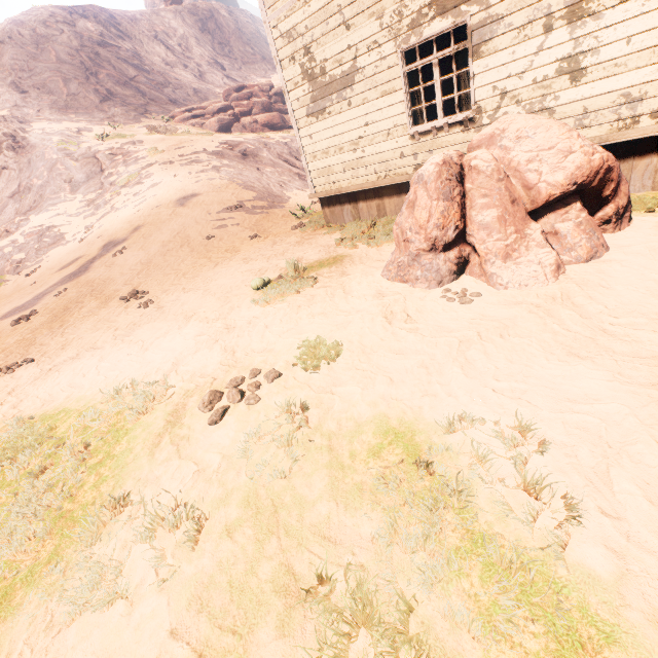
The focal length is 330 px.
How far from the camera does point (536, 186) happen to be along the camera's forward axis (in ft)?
13.9

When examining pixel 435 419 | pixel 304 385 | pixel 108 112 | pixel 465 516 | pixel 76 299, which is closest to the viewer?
pixel 465 516

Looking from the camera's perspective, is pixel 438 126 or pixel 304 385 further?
pixel 438 126

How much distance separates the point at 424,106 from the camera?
6.92 metres

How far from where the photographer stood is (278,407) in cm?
333

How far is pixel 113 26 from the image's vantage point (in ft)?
143

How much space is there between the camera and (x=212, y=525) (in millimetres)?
2367

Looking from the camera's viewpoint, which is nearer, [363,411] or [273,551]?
[273,551]

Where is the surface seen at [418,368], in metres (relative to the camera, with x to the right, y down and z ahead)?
(0.89, 0.39, 3.24)

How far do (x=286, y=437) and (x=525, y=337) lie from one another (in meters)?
2.48

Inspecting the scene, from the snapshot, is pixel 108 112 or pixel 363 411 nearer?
pixel 363 411

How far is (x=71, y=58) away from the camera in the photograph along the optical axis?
33625 millimetres

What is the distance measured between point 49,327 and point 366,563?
977cm

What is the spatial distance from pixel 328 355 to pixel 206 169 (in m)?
19.2

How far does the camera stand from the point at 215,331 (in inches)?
215

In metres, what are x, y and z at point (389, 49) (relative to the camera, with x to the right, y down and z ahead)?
(1.23, -5.70, 6.71)

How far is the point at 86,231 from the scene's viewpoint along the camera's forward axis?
17.2m

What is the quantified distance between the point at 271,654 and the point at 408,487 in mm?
1148

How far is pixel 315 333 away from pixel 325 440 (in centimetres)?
191

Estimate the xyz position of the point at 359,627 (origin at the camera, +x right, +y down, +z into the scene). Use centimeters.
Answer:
(15, 149, 164)

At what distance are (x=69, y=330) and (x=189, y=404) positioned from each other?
5.85m

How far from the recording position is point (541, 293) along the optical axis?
12.5ft

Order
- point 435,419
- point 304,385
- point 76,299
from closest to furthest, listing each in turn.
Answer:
point 435,419
point 304,385
point 76,299
